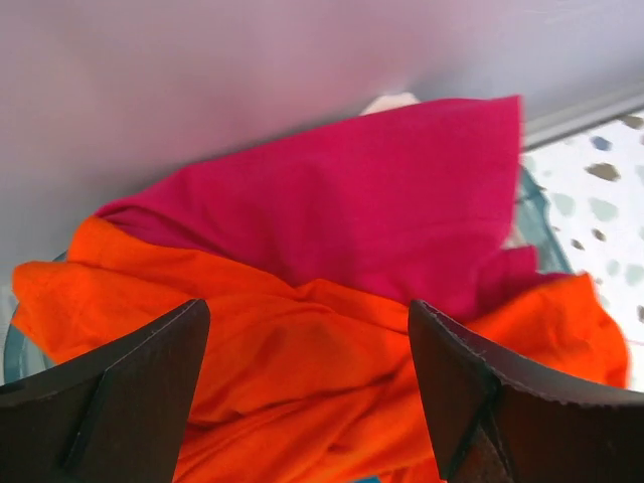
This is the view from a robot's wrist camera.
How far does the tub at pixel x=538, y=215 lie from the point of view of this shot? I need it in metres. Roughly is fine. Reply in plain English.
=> The estimated depth of the tub at pixel x=538, y=215 from the camera is 0.25m.
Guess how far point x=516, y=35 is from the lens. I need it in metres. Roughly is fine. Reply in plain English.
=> Along the camera's viewing axis, point x=516, y=35 is 0.23m out.
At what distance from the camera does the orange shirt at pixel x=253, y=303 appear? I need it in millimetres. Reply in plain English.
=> The range from the camera to the orange shirt at pixel x=253, y=303 is 210mm.
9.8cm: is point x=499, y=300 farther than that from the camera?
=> Yes.
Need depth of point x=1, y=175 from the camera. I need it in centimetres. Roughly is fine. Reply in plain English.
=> Looking through the camera, point x=1, y=175 is about 20cm away.
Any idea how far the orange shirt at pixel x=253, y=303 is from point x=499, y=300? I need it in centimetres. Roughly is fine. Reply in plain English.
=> The segment joining the orange shirt at pixel x=253, y=303 and point x=499, y=300 has a length of 14cm.
